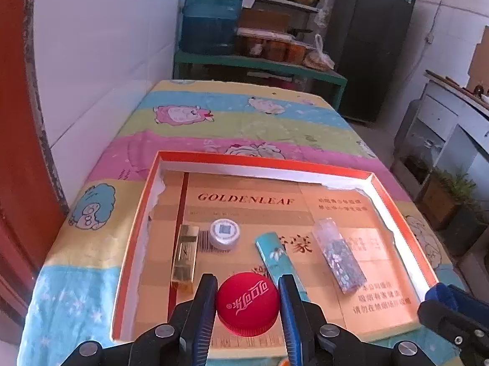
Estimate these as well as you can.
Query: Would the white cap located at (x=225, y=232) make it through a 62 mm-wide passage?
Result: Yes
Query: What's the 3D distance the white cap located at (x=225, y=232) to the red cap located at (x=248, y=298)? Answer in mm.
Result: Around 134 mm
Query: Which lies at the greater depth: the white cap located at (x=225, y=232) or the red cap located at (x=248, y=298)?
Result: The white cap
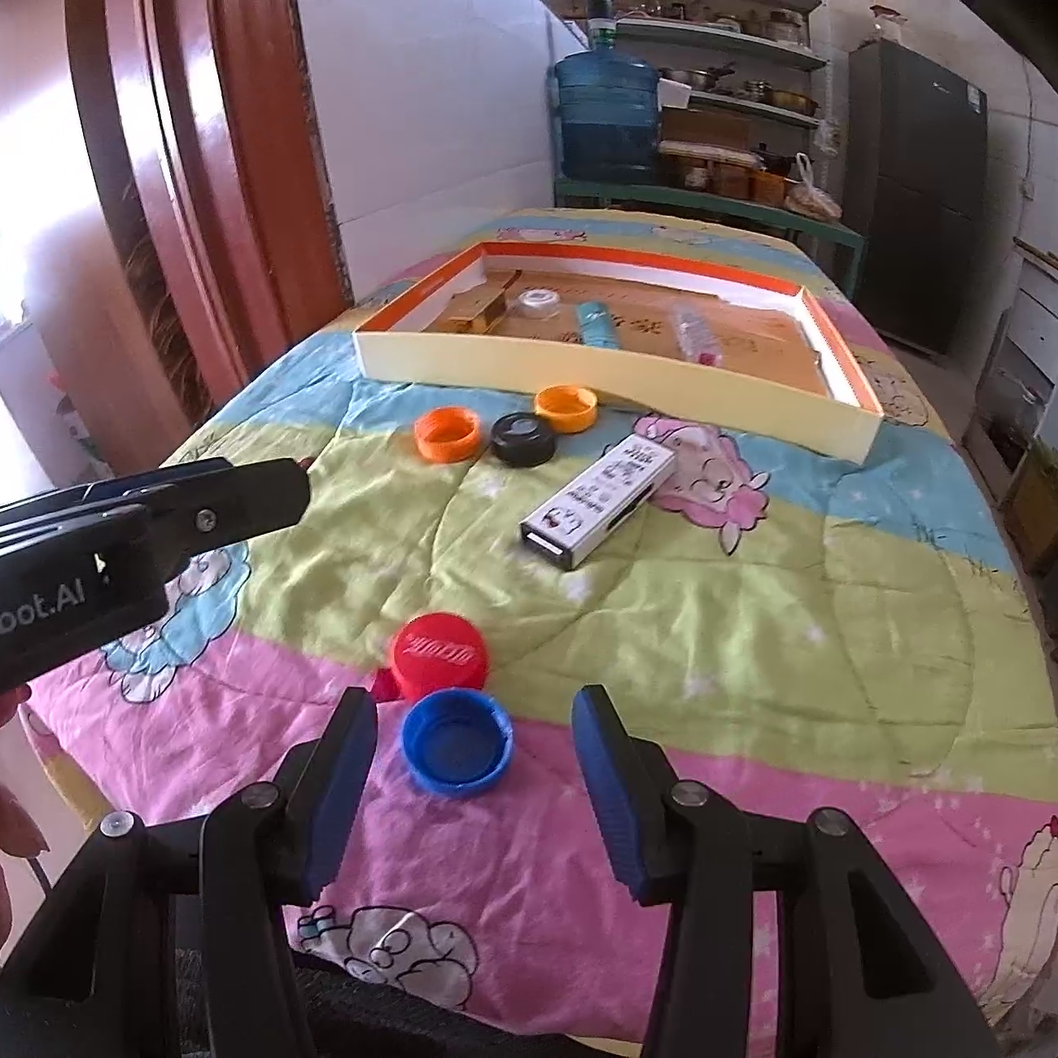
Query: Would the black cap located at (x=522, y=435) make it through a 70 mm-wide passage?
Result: Yes
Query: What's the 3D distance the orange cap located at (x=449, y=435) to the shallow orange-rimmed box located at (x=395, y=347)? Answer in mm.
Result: Around 73 mm
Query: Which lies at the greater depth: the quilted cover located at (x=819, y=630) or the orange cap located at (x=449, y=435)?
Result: The orange cap
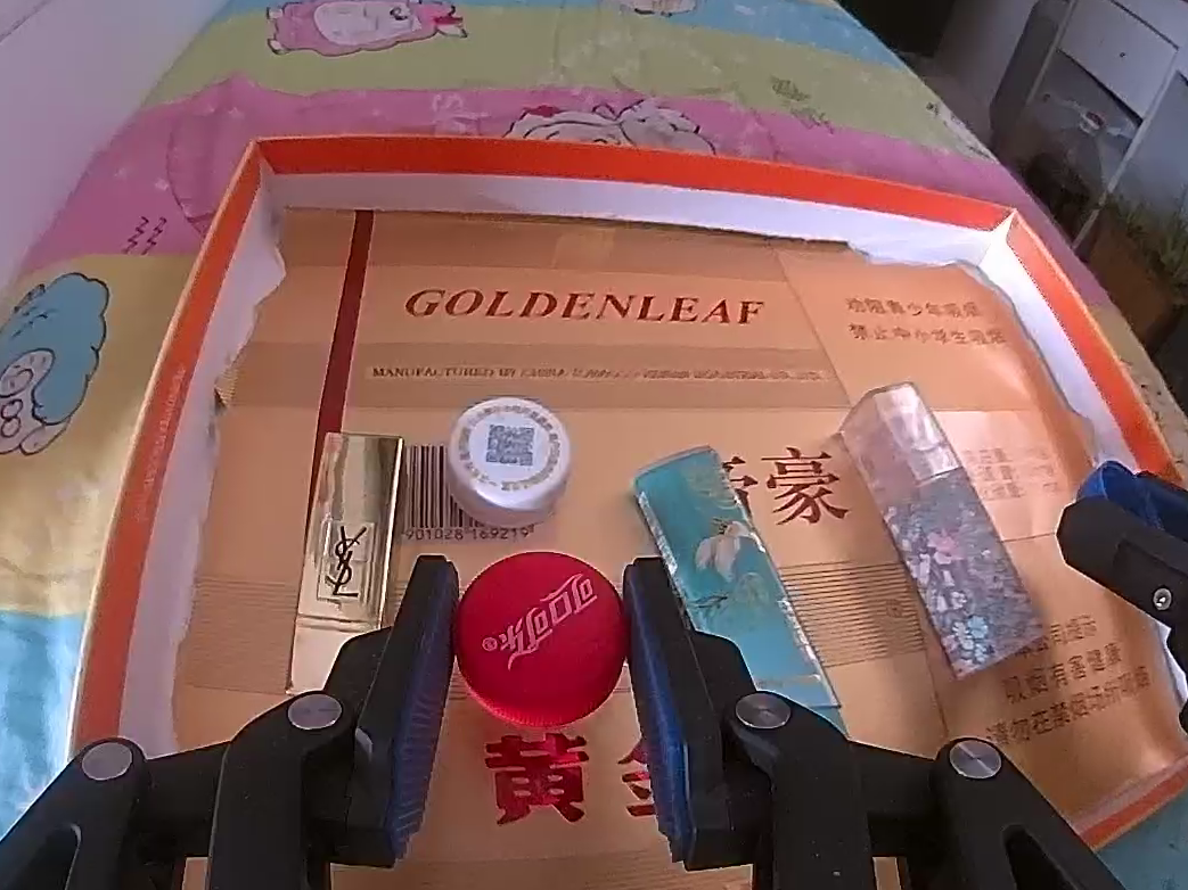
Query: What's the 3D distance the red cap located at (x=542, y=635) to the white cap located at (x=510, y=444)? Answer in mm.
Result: Around 59 mm
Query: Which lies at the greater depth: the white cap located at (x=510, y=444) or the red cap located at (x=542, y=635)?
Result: The white cap
